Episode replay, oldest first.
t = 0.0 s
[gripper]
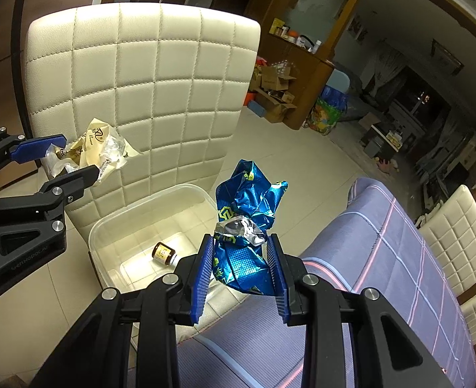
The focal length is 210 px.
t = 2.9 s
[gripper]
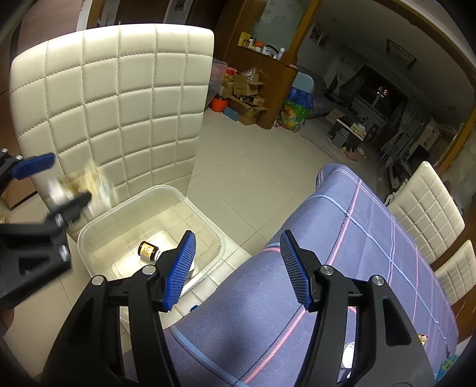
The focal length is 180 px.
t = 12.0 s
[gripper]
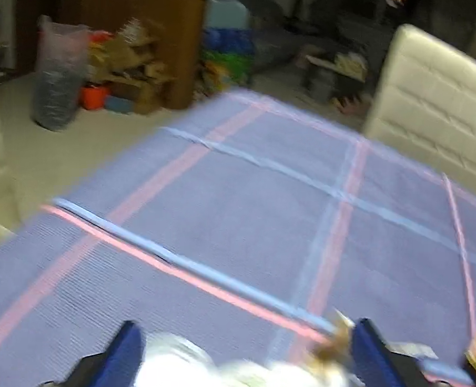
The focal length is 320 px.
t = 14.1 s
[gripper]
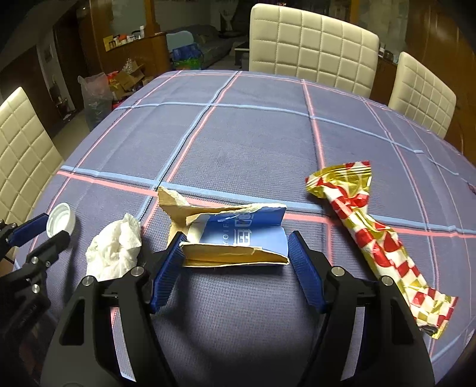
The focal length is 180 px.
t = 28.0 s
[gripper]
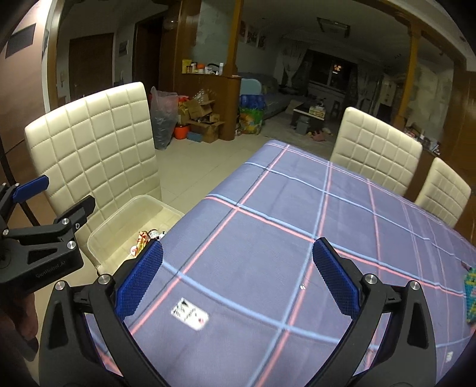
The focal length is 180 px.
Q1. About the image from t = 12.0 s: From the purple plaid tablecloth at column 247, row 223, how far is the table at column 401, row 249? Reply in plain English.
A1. Straight line: 14.4 cm.

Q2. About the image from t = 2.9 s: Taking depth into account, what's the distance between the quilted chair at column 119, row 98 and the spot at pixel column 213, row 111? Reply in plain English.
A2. ~204.7 cm

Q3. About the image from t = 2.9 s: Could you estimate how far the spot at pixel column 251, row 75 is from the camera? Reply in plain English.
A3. 178.8 cm or so.

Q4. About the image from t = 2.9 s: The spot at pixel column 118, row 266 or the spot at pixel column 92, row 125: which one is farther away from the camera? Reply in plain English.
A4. The spot at pixel column 118, row 266 sits farther back.

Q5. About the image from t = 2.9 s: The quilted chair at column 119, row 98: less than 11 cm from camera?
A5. No

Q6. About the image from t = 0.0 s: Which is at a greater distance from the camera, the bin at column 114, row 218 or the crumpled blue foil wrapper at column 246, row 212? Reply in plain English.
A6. My answer is the bin.

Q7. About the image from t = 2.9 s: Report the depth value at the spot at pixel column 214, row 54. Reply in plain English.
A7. The camera is 197.6 cm from the spot at pixel column 214, row 54.

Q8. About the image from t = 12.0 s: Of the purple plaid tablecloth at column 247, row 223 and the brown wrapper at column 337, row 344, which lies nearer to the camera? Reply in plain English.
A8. It's the brown wrapper.

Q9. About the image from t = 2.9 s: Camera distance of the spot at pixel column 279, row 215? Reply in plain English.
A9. Maybe 131.9 cm.

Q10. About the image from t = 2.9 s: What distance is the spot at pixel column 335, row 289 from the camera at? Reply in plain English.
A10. Maybe 6.1 cm.

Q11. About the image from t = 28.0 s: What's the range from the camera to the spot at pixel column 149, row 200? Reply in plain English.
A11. I'd estimate 54.2 cm.

